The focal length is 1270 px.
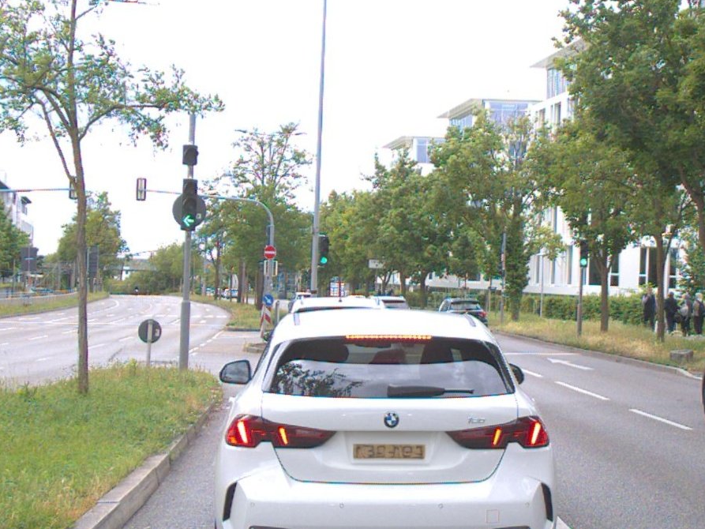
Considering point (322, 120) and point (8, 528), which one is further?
point (322, 120)

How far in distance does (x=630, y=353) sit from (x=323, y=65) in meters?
12.6

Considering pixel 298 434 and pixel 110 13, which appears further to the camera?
pixel 110 13

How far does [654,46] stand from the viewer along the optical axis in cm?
3046

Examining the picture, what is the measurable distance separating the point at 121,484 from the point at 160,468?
1.08 m

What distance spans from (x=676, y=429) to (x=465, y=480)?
1034 centimetres

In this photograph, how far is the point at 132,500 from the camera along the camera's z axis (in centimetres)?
900

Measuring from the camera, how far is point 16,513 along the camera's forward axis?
25.3ft

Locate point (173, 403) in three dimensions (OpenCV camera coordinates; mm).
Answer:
(-2084, 1545, 14807)

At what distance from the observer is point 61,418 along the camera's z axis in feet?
44.1

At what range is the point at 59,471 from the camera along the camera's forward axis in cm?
976

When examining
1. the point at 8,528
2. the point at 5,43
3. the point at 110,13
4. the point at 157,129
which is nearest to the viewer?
the point at 8,528

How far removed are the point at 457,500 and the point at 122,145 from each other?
9.35 m

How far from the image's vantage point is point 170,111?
15.9m

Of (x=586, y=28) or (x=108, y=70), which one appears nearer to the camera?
(x=108, y=70)

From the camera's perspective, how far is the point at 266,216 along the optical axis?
64615 mm

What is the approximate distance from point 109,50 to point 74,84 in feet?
1.89

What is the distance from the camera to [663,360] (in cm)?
2951

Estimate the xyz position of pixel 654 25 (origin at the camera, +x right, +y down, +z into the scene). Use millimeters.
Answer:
(7317, -5524, 30950)

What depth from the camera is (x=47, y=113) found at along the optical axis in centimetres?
1574

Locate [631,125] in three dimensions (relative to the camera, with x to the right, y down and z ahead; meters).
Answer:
(7.05, -3.35, 32.19)

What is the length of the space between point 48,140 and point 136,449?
19.1 feet

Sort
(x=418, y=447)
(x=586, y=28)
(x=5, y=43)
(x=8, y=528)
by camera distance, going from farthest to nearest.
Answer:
(x=586, y=28), (x=5, y=43), (x=8, y=528), (x=418, y=447)
